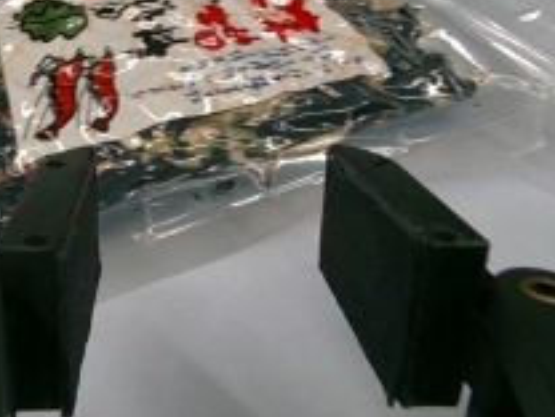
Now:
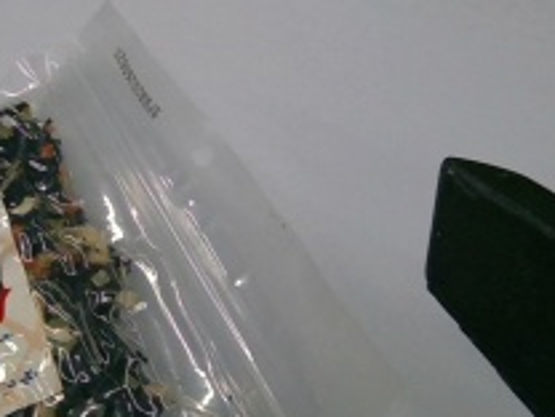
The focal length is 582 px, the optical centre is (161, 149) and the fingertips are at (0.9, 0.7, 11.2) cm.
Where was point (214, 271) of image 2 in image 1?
[496, 15]
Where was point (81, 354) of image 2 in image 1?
[397, 53]
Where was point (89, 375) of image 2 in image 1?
[410, 64]
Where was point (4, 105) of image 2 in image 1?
out of view
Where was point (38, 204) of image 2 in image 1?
out of view
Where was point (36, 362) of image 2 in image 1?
[362, 52]
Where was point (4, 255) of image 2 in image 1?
out of view
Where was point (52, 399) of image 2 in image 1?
[381, 75]
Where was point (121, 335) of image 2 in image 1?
[428, 46]
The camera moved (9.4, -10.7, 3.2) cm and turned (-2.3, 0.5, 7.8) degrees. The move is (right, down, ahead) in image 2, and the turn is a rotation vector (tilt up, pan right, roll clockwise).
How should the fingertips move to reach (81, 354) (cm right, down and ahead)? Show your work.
Match in image 1: (397, 53)
Lens distortion: small
Without the rotation = (397, 53) rotated by (2.3, -0.5, -7.8) degrees = (376, -2)
Parallax in y = -2 - 354 = -356 px
Pixels from centre = -2 - 149 = -151 px
Depth = (focal length * move down - pixels from centre * move ahead) / parallax = (582 * (-10.7) - (-151) * 3.2) / (-356) = (-6227.4 - (-483.2)) / (-356) = -5744.2 / (-356) = 16.1 cm
Right of the camera = (x - centre x) * depth / focal length = (81 - 161) * 16.1 / 582 = -2.2 cm
Down from the camera = (y - centre y) * depth / focal length = (354 - 149) * 16.1 / 582 = 5.7 cm
From the fingertips = (right, down, depth) - fingertips = (-2.2, 5.7, 16.1) - (0.9, 0.7, 11.2) = (-3.1, 5.0, 4.9) cm
Between the fingers? no
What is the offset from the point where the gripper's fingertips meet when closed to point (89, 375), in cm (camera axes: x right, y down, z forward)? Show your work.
Match in image 1: (410, 64)
Lens distortion: small
Without the rotation = (410, 64) rotated by (2.3, -0.5, -7.8) degrees = (390, 7)
Parallax in y = 7 - 375 = -368 px
Pixels from centre = 7 - 149 = -142 px
Depth = (focal length * move down - pixels from centre * move ahead) / parallax = (582 * (-10.7) - (-142) * 3.2) / (-368) = (-6227.4 - (-454.4)) / (-368) = -5773 / (-368) = 15.7 cm
Right of the camera = (x - centre x) * depth / focal length = (89 - 161) * 15.7 / 582 = -1.9 cm
Down from the camera = (y - centre y) * depth / focal length = (375 - 149) * 15.7 / 582 = 6.1 cm
From the fingertips = (right, down, depth) - fingertips = (-1.9, 6.1, 15.7) - (0.9, 0.7, 11.2) = (-2.8, 5.4, 4.5) cm
Between the fingers? no
